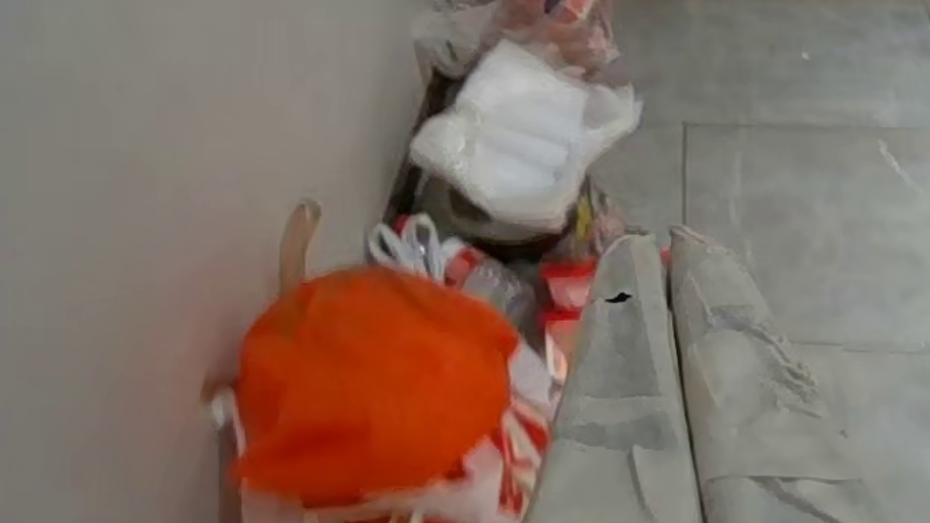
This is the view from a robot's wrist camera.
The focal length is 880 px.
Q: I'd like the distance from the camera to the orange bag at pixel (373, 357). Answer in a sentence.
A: I'd say 59.6 cm.
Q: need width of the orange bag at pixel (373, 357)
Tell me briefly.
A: 19.0 cm wide.
